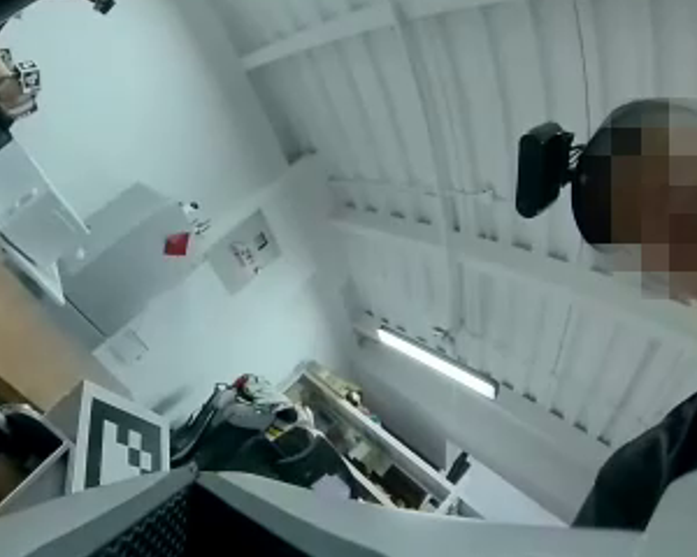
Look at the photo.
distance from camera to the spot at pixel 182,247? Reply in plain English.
6.2 ft, roughly.
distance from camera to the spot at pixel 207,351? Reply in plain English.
8.8 ft, roughly.
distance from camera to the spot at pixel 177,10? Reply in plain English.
6.2 ft, roughly.
